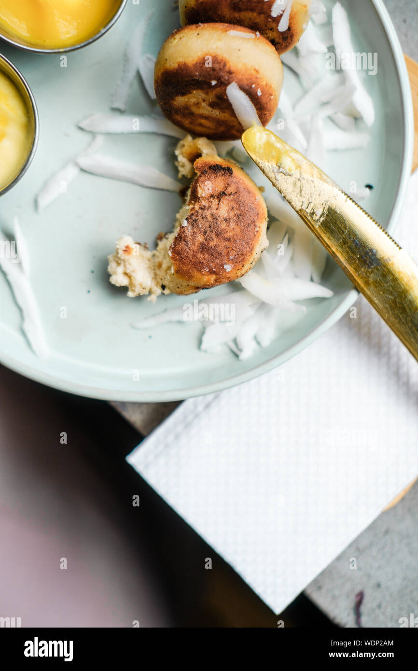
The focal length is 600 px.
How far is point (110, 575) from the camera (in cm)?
35.5
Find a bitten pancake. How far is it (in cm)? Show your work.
Location: (199, 237)
Endpoints: (128, 294), (258, 189)
Span in the image = sqrt((258 - 128)^2 + (294 - 189)^2) = 167 px
Actual span ≈ 7.3 cm
Distance = focal length * actual span / span in the image = 600 * 7.3 / 167 = 26.2 cm
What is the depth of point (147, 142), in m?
0.288
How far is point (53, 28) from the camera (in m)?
0.271
